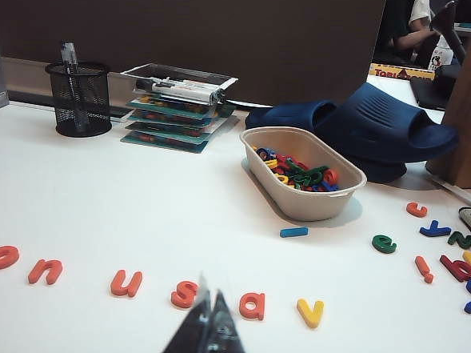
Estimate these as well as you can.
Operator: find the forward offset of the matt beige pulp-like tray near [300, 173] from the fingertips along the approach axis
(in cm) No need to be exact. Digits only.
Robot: 35
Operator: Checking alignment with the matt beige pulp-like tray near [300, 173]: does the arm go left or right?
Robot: right
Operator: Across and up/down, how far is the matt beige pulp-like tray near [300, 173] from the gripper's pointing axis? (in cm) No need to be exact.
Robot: 8 right, then 19 down
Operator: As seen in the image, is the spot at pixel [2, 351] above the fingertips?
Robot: no
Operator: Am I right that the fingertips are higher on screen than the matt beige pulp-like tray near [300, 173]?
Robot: no
